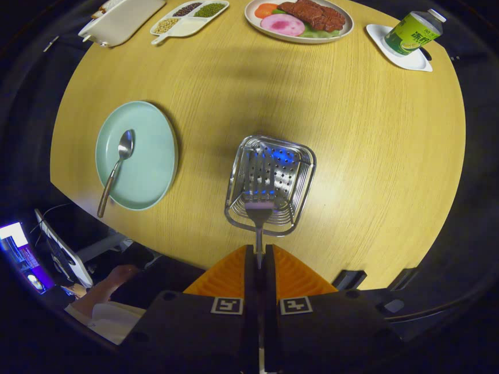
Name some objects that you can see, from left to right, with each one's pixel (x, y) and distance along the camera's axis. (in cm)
- silver spoon: [126, 146]; 27.6 cm
- light green plate: [143, 178]; 29.0 cm

